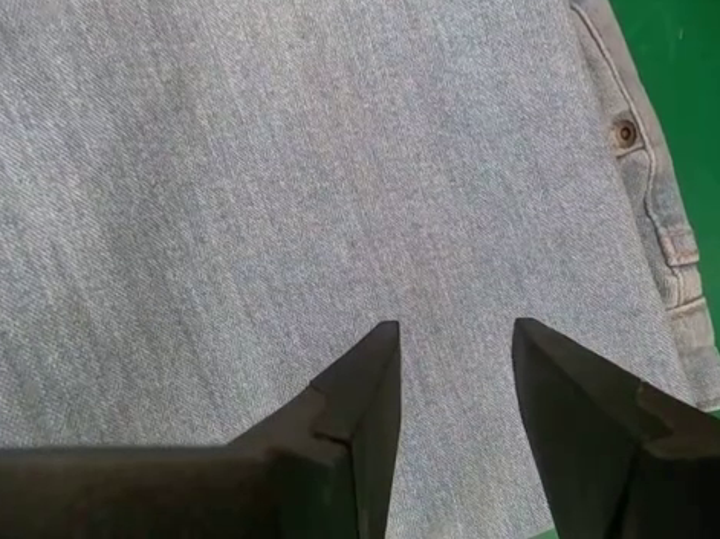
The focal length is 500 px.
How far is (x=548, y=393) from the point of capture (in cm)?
8.2

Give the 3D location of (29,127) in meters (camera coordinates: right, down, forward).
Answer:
(-0.094, -0.041, 0.149)

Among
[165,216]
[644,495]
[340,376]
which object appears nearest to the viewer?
[644,495]

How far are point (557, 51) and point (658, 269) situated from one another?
0.274 feet

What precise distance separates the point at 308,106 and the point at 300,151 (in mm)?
15

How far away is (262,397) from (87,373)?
1.97 inches

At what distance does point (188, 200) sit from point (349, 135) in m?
0.053

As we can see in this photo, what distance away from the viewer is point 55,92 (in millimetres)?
150

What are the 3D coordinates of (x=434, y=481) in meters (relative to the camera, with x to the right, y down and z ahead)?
(0.025, 0.070, 0.162)

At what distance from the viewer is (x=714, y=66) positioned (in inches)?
7.12

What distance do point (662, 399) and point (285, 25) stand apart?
14.7 centimetres

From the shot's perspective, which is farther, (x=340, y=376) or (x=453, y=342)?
(x=453, y=342)

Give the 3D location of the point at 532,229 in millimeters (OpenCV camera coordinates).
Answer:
(58, -13, 161)

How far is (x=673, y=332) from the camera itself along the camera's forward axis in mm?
167

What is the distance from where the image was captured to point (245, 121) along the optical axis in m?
0.156

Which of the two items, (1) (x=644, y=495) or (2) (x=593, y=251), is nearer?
(1) (x=644, y=495)

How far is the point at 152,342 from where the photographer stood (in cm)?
15.4

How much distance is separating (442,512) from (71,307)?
0.132 m

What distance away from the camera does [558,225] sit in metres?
0.158

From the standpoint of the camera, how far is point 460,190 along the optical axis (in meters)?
0.160

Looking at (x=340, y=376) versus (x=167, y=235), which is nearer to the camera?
(x=340, y=376)

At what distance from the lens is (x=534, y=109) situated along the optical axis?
15.3 cm

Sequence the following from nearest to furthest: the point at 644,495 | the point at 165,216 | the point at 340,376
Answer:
the point at 644,495
the point at 340,376
the point at 165,216
